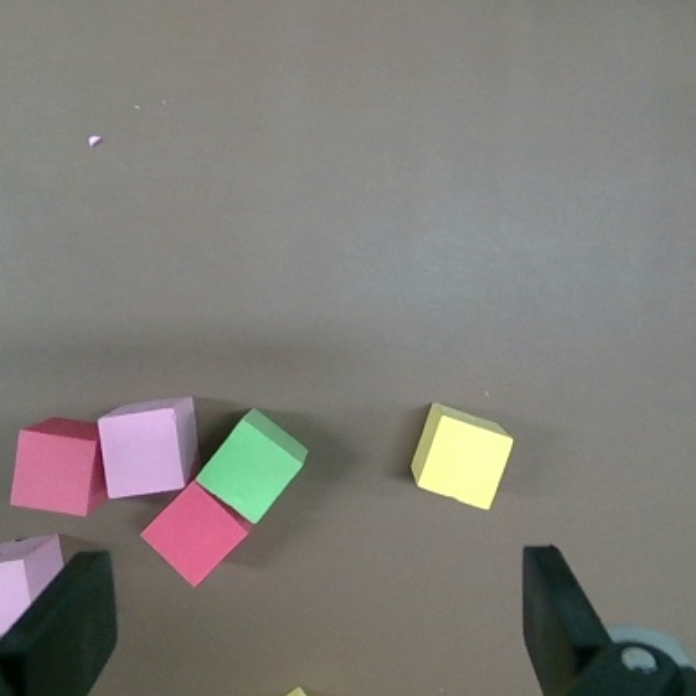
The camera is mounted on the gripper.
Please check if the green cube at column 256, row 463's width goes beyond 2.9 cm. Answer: yes
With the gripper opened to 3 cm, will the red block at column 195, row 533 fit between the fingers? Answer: no
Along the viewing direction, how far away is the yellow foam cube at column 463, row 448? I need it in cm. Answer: The camera is 52.5 cm from the yellow foam cube at column 463, row 448.
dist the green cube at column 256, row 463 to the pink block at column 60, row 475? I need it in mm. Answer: It comes to 152 mm.
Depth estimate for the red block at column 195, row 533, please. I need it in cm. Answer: Estimated at 53.1 cm.
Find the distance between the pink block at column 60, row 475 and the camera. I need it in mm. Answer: About 532 mm.
